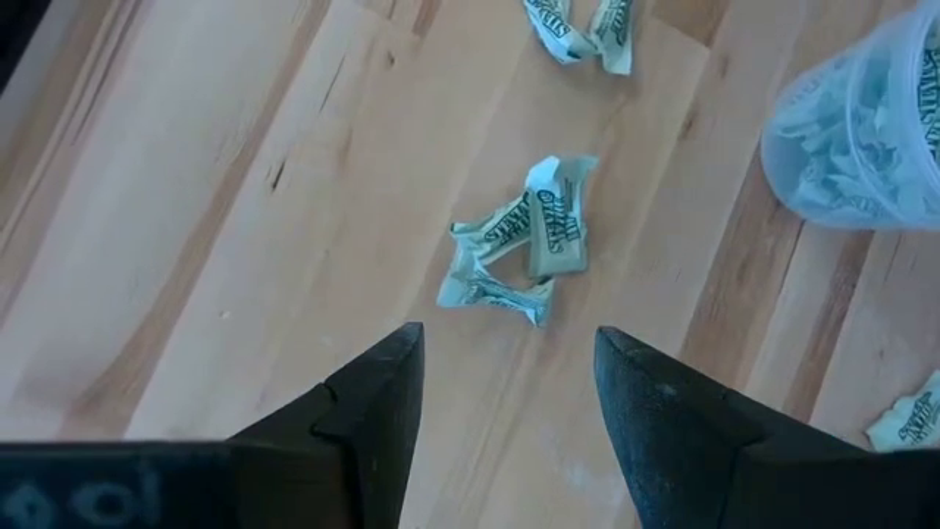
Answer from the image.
(1) Sideways, where's the green-and-white packet at pixel (555, 178) compared to the fingertips? Reply in plain English.
Solution: I need to move sideways to line up with the green-and-white packet at pixel (555, 178), and the move is 2.5 cm right.
(2) How much more forward travel do the fingers need to be level with the thin white packet at pixel (905, 431)? Reply in plain English.
Solution: Along the tool axis, the thin white packet at pixel (905, 431) sits beyond the tool tip by 11.8 cm.
(3) In the photo, does the thin white packet at pixel (905, 431) appear to the left of the hand?
Solution: Nope.
